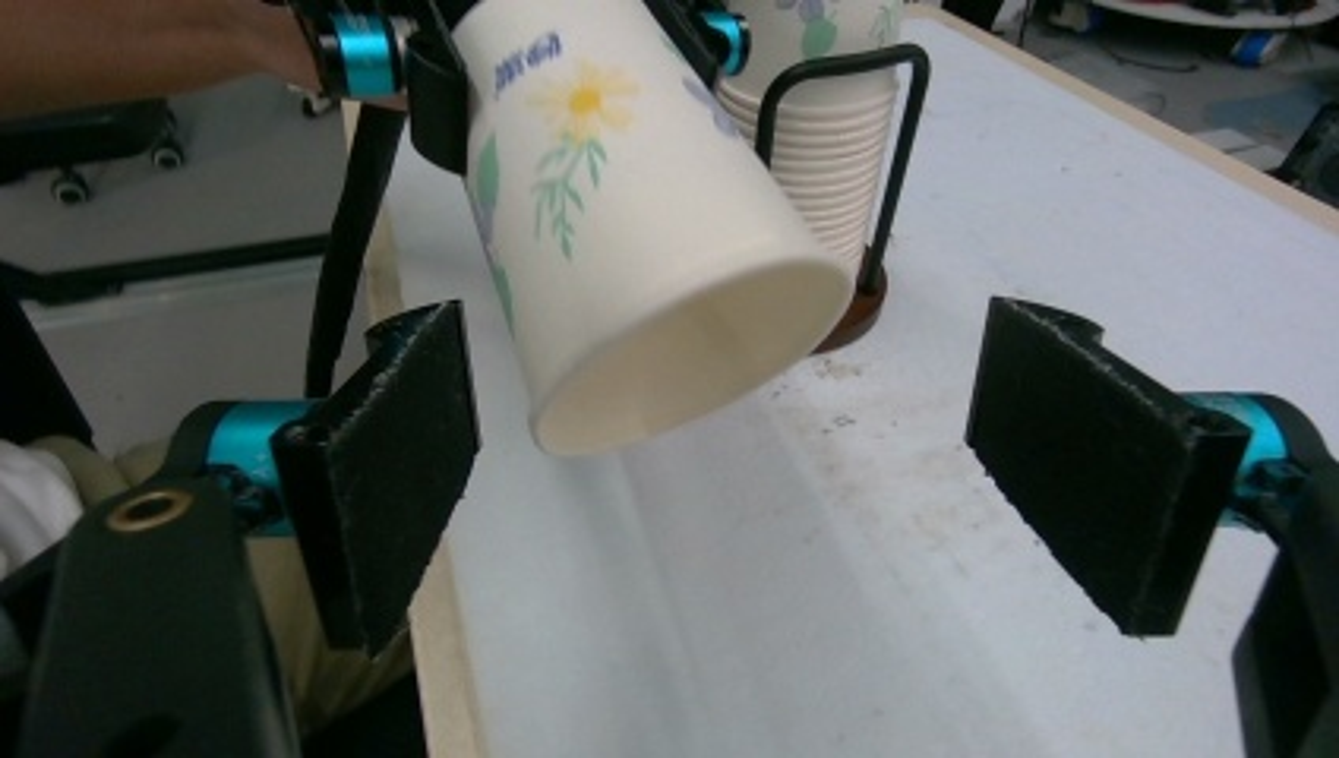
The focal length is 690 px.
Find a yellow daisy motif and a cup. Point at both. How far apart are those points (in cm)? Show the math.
Yellow daisy motif: pixel (579, 102), depth ≈ 11.9 cm
Cup: pixel (677, 288), depth ≈ 10.5 cm
Difference across the image ≈ 3.8 cm
Depth difference = 11.9 - 10.5 = 1.4 cm
Distance = √(difference across the image² + depth difference²) = √(3.8² + 1.4²) = 4.0 cm
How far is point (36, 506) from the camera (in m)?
0.313
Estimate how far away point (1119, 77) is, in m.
2.154
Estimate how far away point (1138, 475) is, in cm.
7.3
